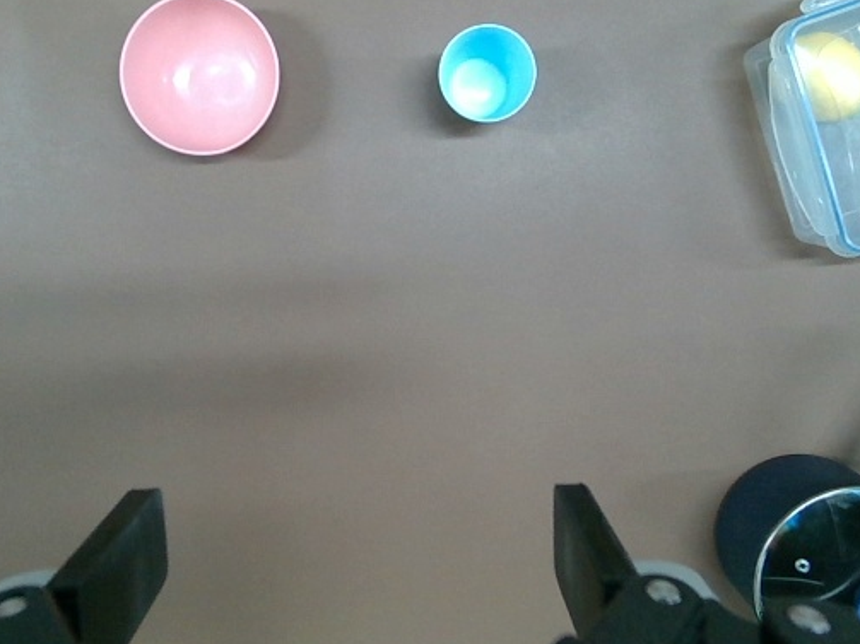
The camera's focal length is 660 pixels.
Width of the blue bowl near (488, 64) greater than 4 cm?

yes

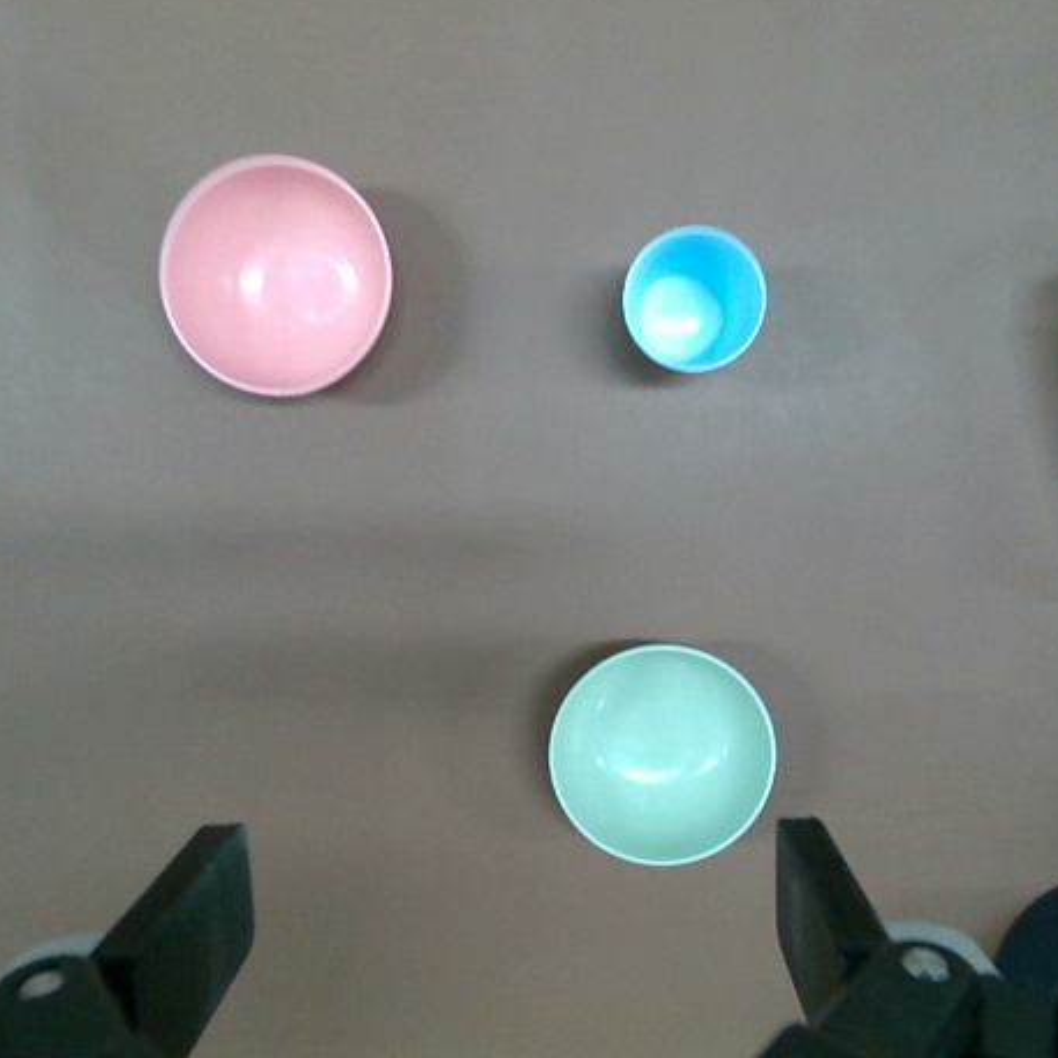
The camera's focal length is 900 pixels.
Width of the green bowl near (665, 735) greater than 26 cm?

no

